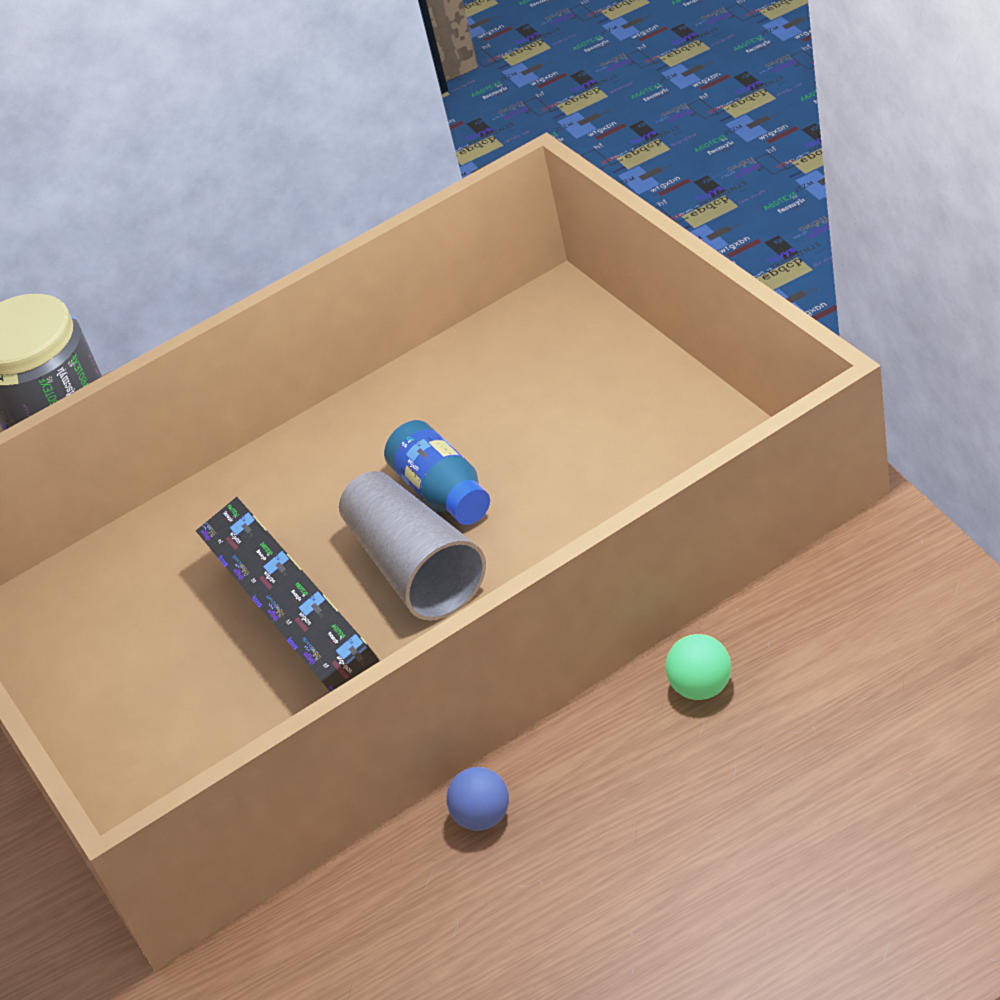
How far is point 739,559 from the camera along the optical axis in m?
1.34

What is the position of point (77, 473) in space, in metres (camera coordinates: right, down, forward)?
(-0.318, -0.020, 1.489)

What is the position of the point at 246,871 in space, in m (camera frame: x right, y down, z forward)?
(-0.158, 0.231, 1.231)

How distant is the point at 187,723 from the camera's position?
4.492ft

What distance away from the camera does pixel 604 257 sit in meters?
1.58

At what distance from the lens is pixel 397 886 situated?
4.076ft

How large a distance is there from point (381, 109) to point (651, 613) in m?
0.87

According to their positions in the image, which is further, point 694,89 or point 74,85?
point 694,89

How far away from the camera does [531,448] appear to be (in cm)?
149.9

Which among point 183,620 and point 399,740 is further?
point 183,620

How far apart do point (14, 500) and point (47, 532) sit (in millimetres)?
44

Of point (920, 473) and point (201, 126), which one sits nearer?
point (201, 126)

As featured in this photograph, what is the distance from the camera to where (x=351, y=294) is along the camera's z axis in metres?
1.54

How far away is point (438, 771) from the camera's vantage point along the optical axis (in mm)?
1284

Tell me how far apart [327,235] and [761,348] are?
2.519 feet

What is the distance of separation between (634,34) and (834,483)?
5.956 feet

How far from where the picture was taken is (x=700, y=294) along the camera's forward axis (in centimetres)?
146.8
